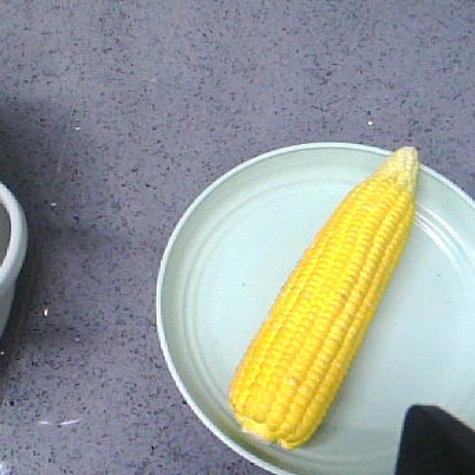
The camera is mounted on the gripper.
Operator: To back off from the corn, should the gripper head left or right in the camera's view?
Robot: left
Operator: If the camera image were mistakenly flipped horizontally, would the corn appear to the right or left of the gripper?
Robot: left
